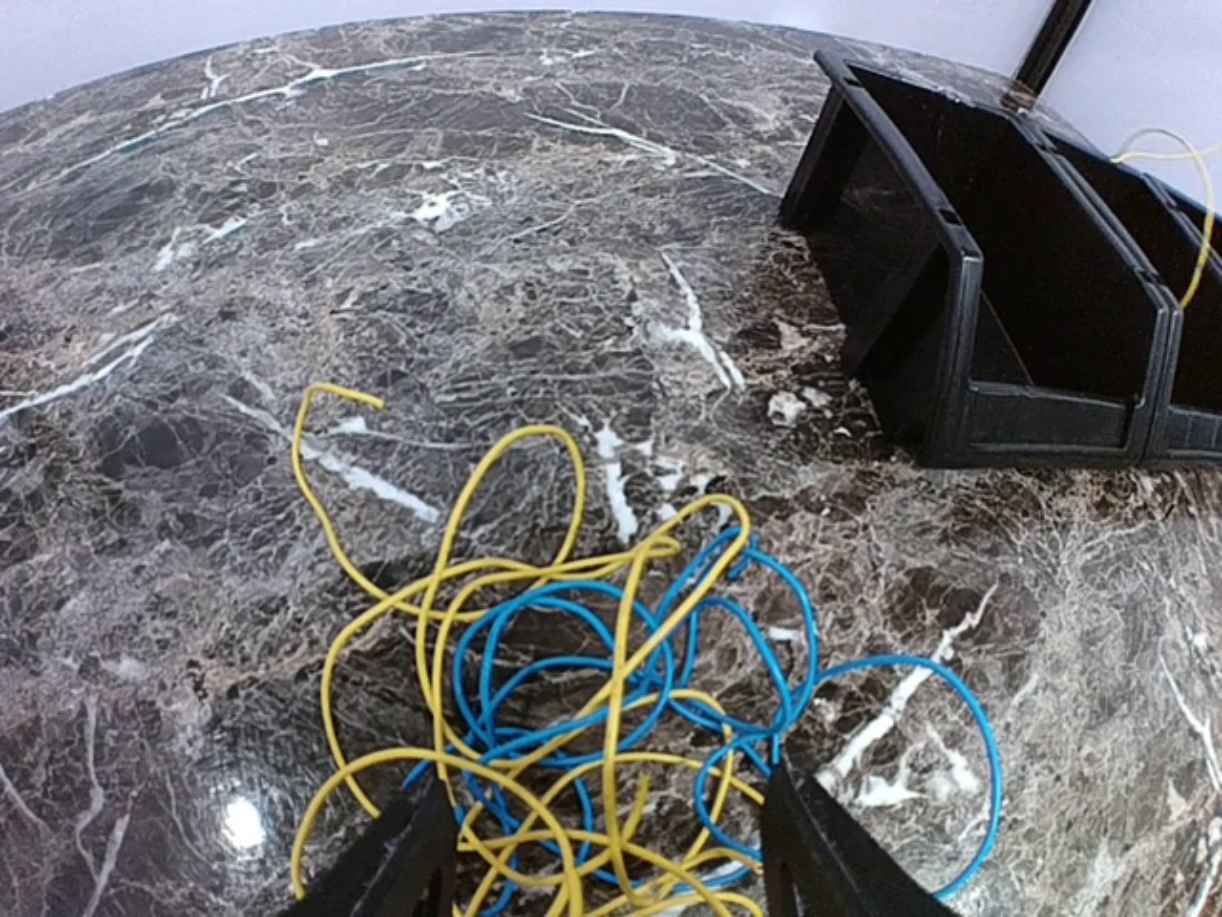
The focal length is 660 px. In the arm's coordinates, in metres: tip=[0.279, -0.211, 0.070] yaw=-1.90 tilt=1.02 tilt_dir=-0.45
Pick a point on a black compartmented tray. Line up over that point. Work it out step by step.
Black compartmented tray: at (1007, 316)
Going straight down, the gripper lands at: (569, 821)
Error right in the picture ≈ 0.206 m
Error up in the picture ≈ 0.198 m
Picture right, in the arm's axes = (cos(yaw), sin(yaw)) = (cos(-1.90), sin(-1.90)) = (-0.323, -0.946)
Picture up, in the arm's axes = (-sin(yaw), cos(yaw)) = (0.946, -0.323)
Move = error right × picture right + error up × picture up = 0.206 × (-0.323, -0.946) + 0.198 × (0.946, -0.323) = (0.121, -0.259) m
Goal = tip + move = (0.279, -0.211) + (0.121, -0.259) = (0.400, -0.470) m
Length of the move = √(0.121² + (-0.259)²) = 0.286 m
Lined up to begin with (within 0.02 m)? 0.286 ≥ 0.02, so no
